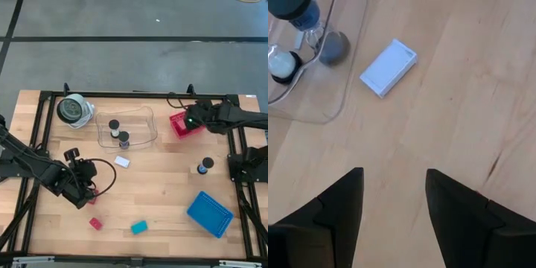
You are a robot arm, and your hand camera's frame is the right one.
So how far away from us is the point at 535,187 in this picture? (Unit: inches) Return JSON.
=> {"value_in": 9.4}
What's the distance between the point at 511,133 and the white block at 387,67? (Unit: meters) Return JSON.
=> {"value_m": 0.147}
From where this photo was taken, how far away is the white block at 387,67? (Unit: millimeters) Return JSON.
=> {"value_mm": 274}
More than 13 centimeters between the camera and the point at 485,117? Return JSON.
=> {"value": true}
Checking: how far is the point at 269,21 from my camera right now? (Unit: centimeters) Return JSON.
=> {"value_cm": 33.9}
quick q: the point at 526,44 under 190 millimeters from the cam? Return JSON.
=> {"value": false}
